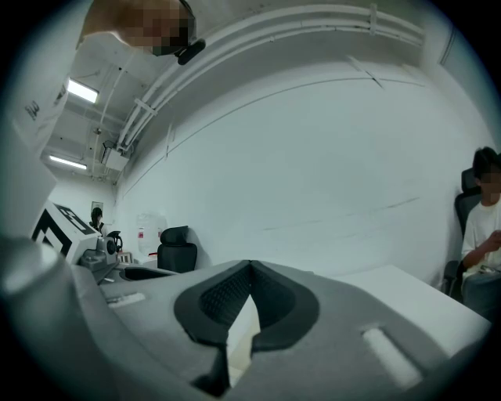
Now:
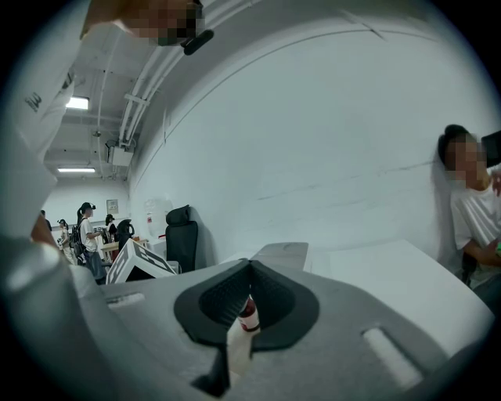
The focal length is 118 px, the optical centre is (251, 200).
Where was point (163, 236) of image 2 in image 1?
[155, 255]
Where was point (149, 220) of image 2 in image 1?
[141, 235]
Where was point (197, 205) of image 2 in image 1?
[196, 227]
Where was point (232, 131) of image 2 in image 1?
[243, 161]
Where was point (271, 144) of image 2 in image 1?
[280, 179]
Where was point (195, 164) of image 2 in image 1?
[199, 185]
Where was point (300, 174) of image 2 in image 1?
[305, 209]
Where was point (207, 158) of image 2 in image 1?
[214, 182]
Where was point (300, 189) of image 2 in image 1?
[304, 222]
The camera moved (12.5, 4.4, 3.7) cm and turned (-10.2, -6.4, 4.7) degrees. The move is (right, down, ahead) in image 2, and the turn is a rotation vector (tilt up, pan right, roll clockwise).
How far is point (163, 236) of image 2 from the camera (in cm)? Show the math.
In image 1: (155, 255)
Lens distortion: too large to triangulate
Depth ≈ 104.1 cm
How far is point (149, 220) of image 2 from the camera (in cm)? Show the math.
In image 1: (141, 235)
Lens distortion: too large to triangulate
Depth ≈ 100.7 cm
